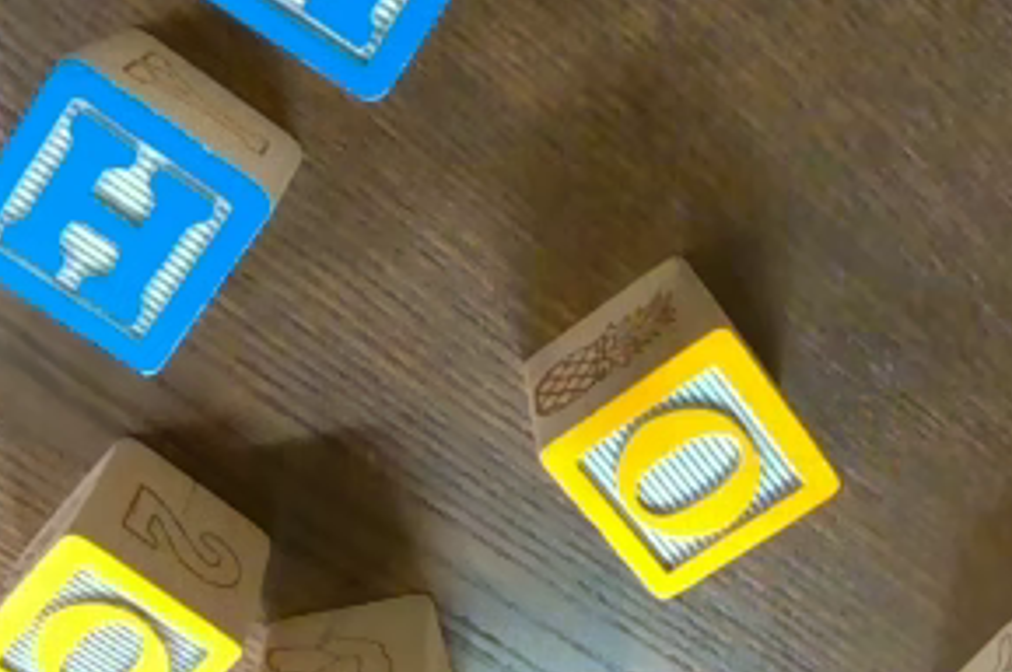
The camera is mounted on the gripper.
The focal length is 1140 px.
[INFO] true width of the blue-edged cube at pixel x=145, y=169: 3.0 centimeters.
